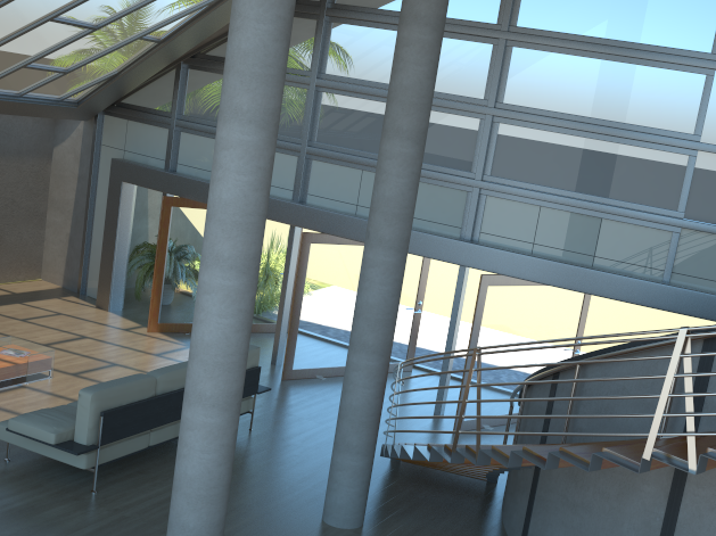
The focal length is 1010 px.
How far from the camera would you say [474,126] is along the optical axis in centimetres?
1232

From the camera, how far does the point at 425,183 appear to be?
499 inches

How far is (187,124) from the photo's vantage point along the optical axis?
1470 cm

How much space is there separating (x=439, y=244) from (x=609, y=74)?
282 cm

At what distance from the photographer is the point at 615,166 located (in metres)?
11.6

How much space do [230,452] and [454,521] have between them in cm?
340

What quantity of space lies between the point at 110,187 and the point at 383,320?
7.97 metres

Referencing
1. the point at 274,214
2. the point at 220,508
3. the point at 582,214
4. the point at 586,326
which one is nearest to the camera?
the point at 220,508

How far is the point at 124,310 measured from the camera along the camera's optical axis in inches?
624

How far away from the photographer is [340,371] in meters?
13.9

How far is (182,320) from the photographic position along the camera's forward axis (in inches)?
589

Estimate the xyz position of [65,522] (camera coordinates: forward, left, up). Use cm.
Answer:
(834, 237, -208)

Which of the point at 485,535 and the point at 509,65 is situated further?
the point at 509,65

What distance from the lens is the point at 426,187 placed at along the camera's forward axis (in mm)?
12673

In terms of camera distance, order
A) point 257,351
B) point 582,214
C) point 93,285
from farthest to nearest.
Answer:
1. point 93,285
2. point 582,214
3. point 257,351

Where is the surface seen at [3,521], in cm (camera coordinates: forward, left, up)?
(822, 281, -203)

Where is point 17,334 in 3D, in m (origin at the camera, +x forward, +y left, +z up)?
(13.66, 4.46, -0.88)

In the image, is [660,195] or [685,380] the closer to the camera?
[685,380]

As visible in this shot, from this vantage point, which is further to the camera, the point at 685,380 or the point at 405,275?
the point at 405,275

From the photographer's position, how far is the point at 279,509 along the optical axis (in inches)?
362

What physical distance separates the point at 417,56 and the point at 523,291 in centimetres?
485

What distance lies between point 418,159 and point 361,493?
2983mm

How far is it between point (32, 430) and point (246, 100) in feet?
13.6
